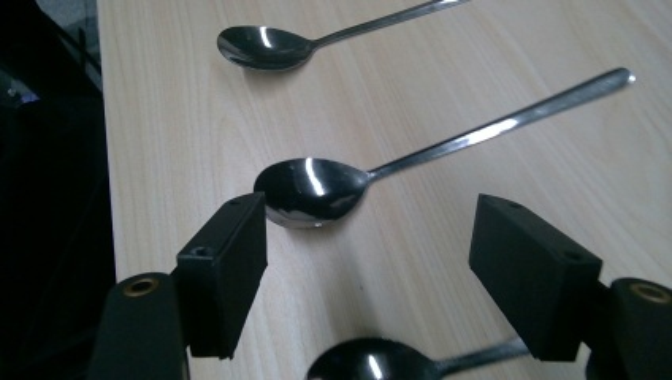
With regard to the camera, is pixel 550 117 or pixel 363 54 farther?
pixel 363 54

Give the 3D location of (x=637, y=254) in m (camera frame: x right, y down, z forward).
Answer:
(0.121, 0.026, 0.136)

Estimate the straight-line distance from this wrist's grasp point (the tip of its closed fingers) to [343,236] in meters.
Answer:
0.045

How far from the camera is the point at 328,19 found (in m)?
0.201

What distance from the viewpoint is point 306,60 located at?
0.629ft

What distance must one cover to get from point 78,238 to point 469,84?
27.0 centimetres

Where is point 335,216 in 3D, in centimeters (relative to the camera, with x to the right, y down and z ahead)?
(0.0, 1.2, 15.3)

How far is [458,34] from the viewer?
0.185 metres

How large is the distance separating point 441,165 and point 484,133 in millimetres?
26

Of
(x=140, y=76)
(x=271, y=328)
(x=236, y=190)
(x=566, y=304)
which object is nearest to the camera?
(x=566, y=304)

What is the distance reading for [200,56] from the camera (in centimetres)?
20.4

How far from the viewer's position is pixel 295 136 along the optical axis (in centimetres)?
17.6

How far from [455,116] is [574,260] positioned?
115mm

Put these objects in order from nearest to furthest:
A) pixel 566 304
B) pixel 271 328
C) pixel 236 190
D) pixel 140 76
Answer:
pixel 566 304
pixel 271 328
pixel 236 190
pixel 140 76

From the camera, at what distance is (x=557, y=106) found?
163 mm

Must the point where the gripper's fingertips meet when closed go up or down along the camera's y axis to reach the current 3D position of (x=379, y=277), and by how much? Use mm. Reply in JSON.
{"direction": "down", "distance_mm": 31}

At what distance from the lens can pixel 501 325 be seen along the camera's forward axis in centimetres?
13.4

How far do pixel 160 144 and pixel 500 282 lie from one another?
0.174 meters

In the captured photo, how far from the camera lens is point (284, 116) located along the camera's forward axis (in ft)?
0.595

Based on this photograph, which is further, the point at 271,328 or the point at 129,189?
the point at 129,189

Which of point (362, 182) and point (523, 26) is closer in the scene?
point (362, 182)

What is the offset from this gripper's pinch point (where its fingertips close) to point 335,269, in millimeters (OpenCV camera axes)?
(-9, 28, 37)

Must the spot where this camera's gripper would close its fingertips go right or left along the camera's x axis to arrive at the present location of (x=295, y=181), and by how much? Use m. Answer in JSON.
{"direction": "left", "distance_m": 0.027}

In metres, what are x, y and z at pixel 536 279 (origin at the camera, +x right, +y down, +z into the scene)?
(0.043, 0.019, 0.073)

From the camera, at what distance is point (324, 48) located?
0.637 ft

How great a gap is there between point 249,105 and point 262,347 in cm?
12.1

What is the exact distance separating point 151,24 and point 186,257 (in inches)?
8.40
